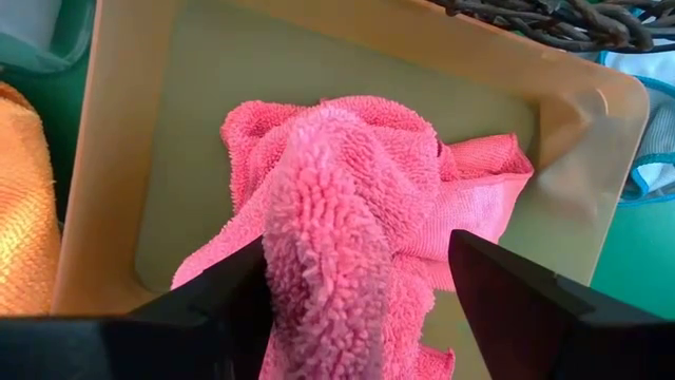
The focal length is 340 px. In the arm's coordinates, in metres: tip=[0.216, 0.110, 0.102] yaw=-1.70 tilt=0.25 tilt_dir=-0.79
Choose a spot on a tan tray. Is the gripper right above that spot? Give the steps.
Tan tray: at (116, 190)
Where the gripper would land: (327, 192)
Gap right in the image ≈ -0.103 m
Gap up in the image ≈ 0.010 m
Image right, in the arm's axes = (cos(yaw), sin(yaw)) = (cos(-1.70), sin(-1.70)) = (-0.129, -0.992)
Image up, in the arm's axes = (-sin(yaw), cos(yaw)) = (0.992, -0.129)
Move = gap right * image right + gap up * image up = -0.103 * (-0.129, -0.992) + 0.010 * (0.992, -0.129) = (0.023, 0.101) m
New position = tip + move = (0.216, 0.110) + (0.023, 0.101) = (0.239, 0.211) m
Length of the move = sqrt(0.023^2 + 0.101^2) = 0.104 m
Lined up (within 0.02 m)? 0.104 >= 0.02, so no
